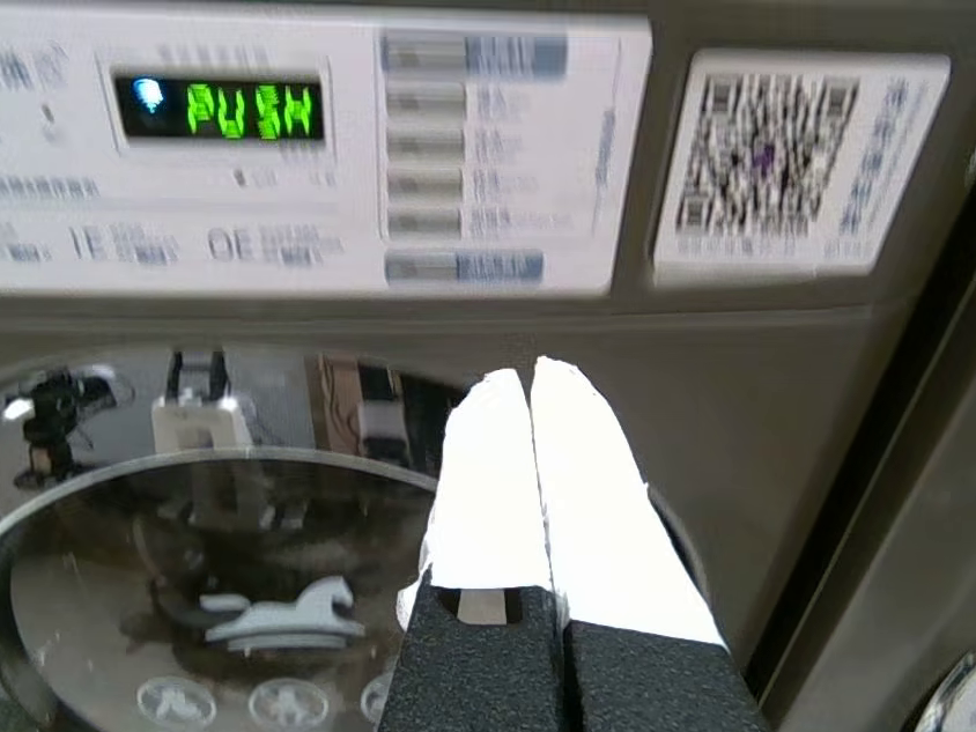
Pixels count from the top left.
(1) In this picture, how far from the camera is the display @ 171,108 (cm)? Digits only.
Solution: 26
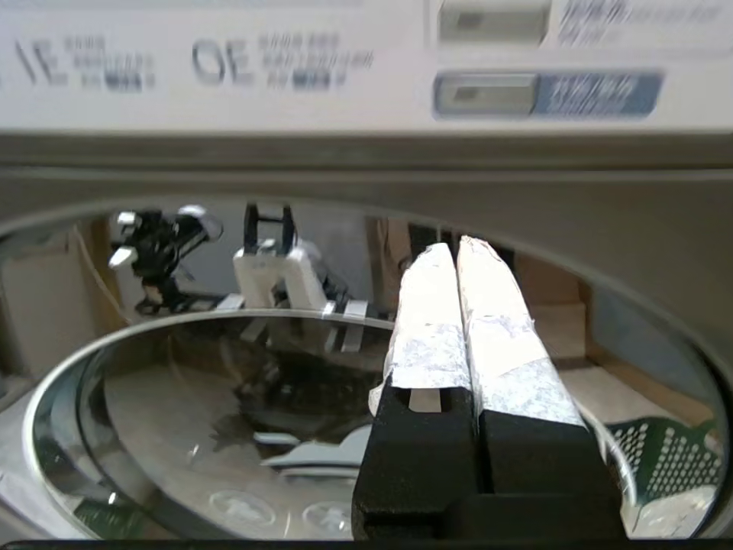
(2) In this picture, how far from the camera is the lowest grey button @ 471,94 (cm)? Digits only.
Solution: 15
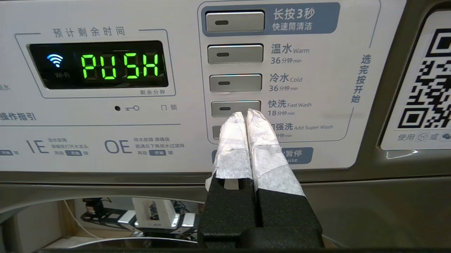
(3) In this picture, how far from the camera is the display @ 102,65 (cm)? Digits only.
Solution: 13
